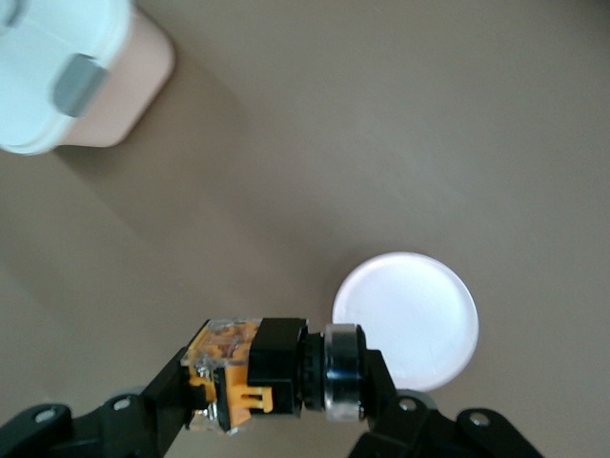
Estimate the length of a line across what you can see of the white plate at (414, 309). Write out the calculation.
Real span ≈ 18.8 cm
Opposite edges: (361, 264), (462, 368)
Span in pixels = sqrt((462 - 361)^2 + (368 - 264)^2) = 145 px
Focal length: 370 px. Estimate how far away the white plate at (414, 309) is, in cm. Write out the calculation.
Distance = focal length * real span / span in pixels = 370 * 18.8 / 145 = 48.0 cm
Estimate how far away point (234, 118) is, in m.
0.522
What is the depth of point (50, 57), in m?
0.391
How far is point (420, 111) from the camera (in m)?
0.476
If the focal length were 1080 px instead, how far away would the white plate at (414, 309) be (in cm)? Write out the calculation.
Distance = focal length * real span / span in pixels = 1080 * 18.8 / 145 = 140.0 cm
